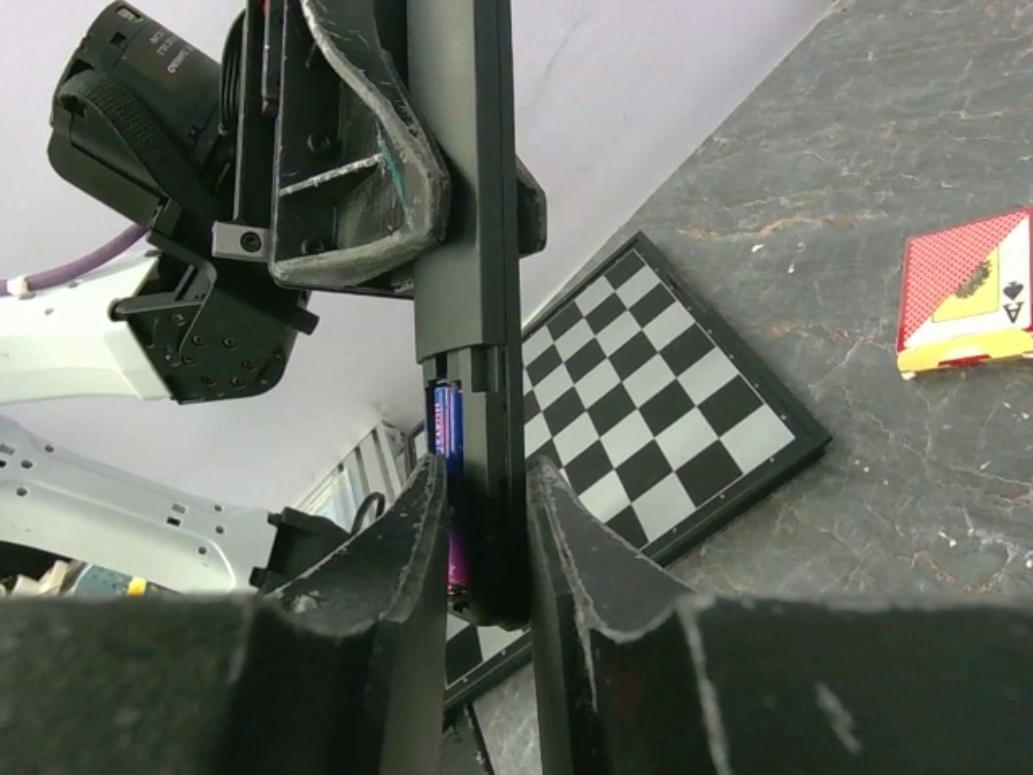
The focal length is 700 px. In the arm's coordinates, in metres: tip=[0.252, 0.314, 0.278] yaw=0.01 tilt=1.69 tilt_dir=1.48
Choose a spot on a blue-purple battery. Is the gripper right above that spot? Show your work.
Blue-purple battery: at (447, 402)
Going straight down, the gripper lands at: (491, 468)
Error right in the image ≈ 0.003 m
Error up in the image ≈ 0.005 m
Image right, in the arm's axes = (cos(yaw), sin(yaw)) = (cos(0.01), sin(0.01)) = (1.000, 0.010)
Image up, in the arm's axes = (-sin(yaw), cos(yaw)) = (-0.010, 1.000)
Move = error right × image right + error up × image up = 0.003 × (1.000, 0.010) + 0.005 × (-0.010, 1.000) = (0.003, 0.005) m
Target = tip + move = (0.252, 0.314) + (0.003, 0.005) = (0.255, 0.319) m
Distance to move = √(0.003² + 0.005²) = 0.006 m
Lined up (within 0.02 m)? 0.006 < 0.02, so yes
